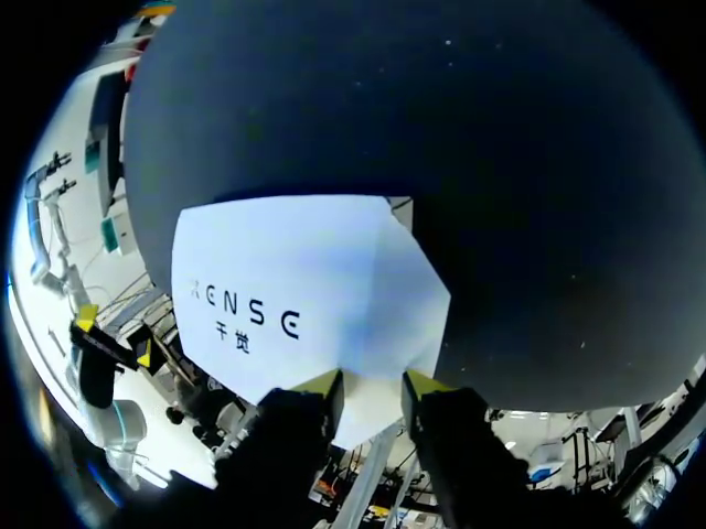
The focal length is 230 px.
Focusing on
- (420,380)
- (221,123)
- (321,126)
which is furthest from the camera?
(221,123)

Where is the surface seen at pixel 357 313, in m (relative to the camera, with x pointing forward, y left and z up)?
(0.105, 0.005, -0.014)

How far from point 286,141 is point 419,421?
17.7 cm

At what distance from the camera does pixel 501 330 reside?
13.9 centimetres

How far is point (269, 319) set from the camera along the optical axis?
0.124m

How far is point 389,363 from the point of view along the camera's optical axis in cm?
10.9

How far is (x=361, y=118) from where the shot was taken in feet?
0.357

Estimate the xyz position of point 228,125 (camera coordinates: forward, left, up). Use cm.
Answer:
(13.7, 12.1, 13.6)

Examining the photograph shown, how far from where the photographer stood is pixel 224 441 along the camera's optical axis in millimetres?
2277

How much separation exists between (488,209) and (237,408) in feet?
14.096

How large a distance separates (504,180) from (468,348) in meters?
0.119

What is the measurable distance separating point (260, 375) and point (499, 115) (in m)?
0.210

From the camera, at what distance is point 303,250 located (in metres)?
0.111

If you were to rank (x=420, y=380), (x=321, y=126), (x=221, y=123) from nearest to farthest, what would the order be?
(x=420, y=380) < (x=321, y=126) < (x=221, y=123)

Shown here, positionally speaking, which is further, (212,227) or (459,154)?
(212,227)

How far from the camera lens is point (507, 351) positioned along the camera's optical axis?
0.473 ft

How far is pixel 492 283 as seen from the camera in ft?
0.418

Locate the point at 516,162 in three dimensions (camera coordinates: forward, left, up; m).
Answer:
(0.090, -0.077, 0.063)

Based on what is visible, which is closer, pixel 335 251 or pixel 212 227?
pixel 335 251

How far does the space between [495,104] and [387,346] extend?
0.138 m

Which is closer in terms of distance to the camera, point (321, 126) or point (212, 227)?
point (321, 126)

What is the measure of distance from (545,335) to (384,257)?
0.131 meters

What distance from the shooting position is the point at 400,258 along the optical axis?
0.332 ft
